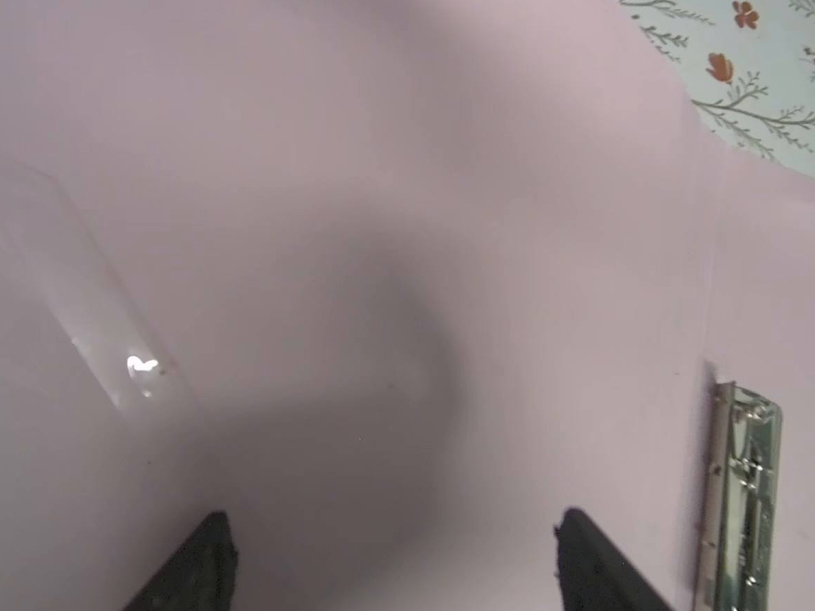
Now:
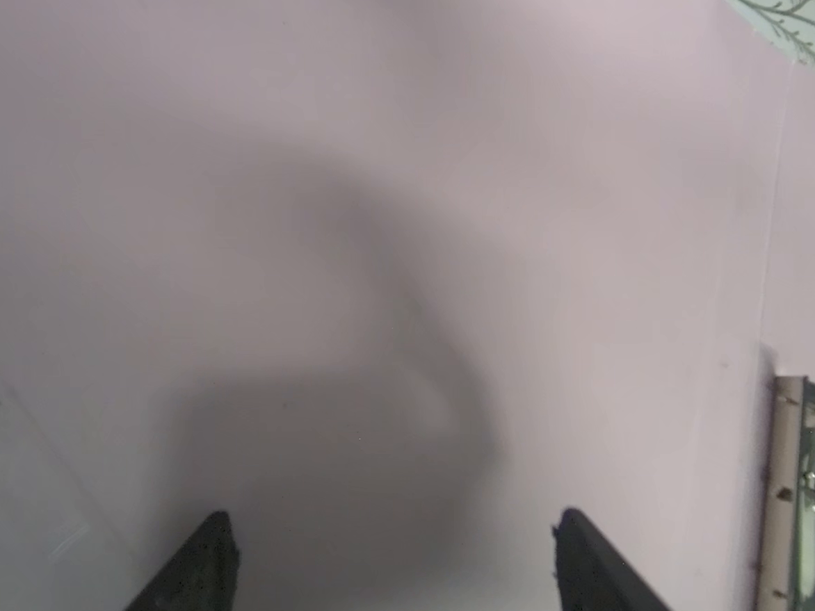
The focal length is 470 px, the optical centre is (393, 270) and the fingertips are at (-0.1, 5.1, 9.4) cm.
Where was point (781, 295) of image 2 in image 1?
[721, 322]
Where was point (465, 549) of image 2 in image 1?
[441, 521]
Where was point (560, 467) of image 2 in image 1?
[533, 451]
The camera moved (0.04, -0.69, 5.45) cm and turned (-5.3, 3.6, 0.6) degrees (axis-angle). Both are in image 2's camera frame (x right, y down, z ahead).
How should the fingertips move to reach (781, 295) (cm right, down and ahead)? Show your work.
In image 1: (721, 322)
Lens distortion: small
With the camera's turn undone = (721, 322) rotated by (5.3, -3.6, -0.6) degrees = (678, 274)
Disparity in x = 678 − 781 = -103 px
Pixels from centre = 678 − 393 = 285 px
Depth = (focal length × move right − pixels from centre × move ahead) / disparity = (470 × 0.04 − 285 × 5.45) / (-103) = (18.8 − 1553.25) / (-103) = -1534.45 / (-103) = 14.9 cm
Right of the camera = (x − centre x) × depth / focal length = (781 − 393) × 14.9 / 470 = 12.3 cm
Down from the camera = (y − centre y) × depth / focal length = (295 − 270) × 14.9 / 470 = 0.8 cm
Offset = (right, down, depth) − fingertips = (12.3, 0.8, 14.9) − (-0.1, 5.1, 9.4) = (12.4, -4.3, 5.5) cm
Would the fingertips close on that exact spot? no
